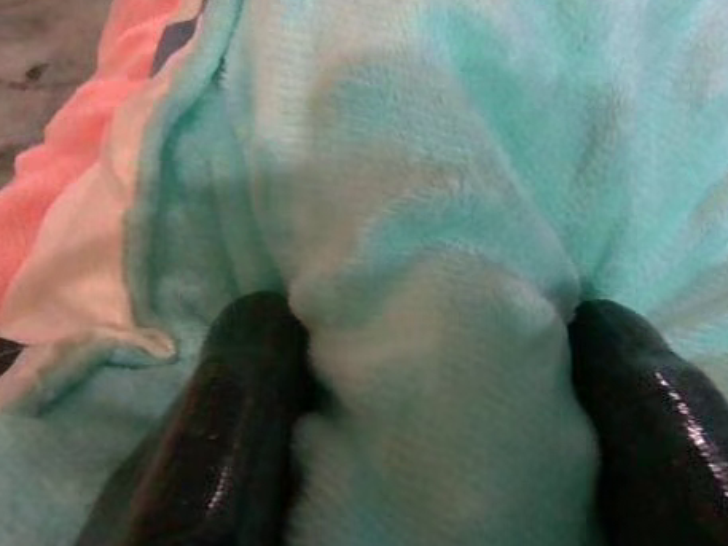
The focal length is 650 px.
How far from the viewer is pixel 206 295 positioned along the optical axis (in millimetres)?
104

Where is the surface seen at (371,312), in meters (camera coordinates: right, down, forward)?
(0.001, 0.005, 0.077)

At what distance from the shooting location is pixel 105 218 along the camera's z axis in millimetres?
112

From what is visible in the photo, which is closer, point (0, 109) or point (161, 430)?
point (161, 430)

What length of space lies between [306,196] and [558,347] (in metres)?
0.04

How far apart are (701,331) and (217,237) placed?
8.0cm

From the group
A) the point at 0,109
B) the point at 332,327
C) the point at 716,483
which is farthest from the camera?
the point at 0,109

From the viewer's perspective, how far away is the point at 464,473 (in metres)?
0.07

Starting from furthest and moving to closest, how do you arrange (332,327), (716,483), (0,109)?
1. (0,109)
2. (332,327)
3. (716,483)

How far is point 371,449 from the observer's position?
0.07 meters

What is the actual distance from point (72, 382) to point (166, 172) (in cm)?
3.5

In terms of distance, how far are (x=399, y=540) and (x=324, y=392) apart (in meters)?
0.02

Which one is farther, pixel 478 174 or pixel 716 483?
pixel 478 174

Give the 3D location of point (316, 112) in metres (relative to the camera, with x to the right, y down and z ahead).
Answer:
(-0.006, -0.022, 0.087)

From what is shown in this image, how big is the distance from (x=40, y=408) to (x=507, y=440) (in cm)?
6.4

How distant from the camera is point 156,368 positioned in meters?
0.10

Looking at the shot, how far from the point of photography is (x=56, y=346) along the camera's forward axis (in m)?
0.10

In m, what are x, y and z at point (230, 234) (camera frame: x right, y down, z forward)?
(-0.020, -0.006, 0.100)

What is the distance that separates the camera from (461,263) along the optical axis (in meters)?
0.07

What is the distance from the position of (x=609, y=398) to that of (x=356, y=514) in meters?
0.03

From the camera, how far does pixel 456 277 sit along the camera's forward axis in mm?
73

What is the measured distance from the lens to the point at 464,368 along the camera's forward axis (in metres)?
0.07
